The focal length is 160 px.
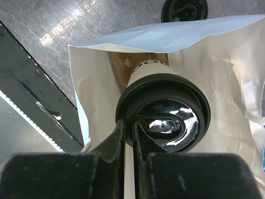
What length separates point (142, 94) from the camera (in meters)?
0.14

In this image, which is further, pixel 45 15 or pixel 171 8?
pixel 45 15

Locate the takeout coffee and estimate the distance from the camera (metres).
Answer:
(163, 110), 0.142 metres

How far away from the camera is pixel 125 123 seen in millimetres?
130

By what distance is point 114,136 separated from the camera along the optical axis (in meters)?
0.10

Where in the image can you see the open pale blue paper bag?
[165,38]

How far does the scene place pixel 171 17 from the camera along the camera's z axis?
30.3 centimetres

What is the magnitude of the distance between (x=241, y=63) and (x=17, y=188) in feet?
1.32

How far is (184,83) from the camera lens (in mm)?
139

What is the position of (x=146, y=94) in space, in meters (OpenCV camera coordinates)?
(0.013, -0.005, 0.137)

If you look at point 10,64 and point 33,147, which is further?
point 33,147

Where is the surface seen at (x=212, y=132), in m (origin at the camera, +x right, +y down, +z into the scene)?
(0.190, 0.077, 0.379)

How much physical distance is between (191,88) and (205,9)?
24.1 centimetres

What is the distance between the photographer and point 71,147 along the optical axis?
1.455 feet

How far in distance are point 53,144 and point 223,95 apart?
0.45 m

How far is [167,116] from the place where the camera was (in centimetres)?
14.0

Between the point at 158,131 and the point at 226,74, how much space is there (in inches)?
10.77

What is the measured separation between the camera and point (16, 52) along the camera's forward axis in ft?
1.13

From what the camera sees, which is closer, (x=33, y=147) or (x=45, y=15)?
(x=45, y=15)
